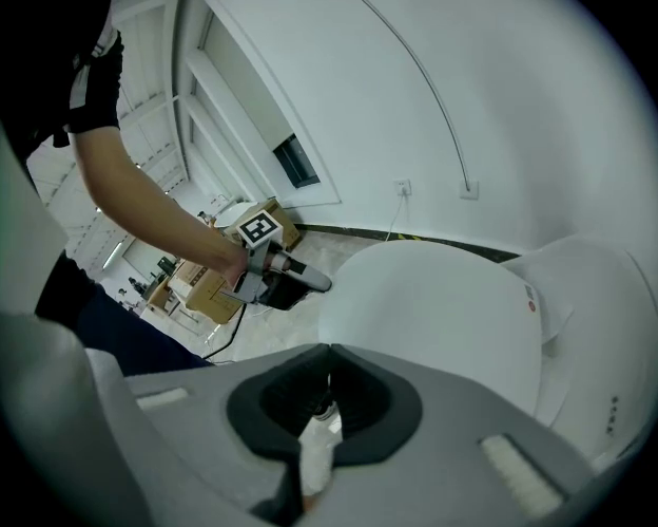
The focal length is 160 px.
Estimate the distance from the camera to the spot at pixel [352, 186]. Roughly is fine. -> 1039 mm
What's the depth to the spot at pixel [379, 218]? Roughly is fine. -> 1094 mm
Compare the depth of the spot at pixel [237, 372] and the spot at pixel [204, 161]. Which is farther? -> the spot at pixel [204, 161]
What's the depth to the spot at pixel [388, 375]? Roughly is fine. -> 65 mm
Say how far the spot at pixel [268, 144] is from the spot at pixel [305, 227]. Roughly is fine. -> 1058 mm
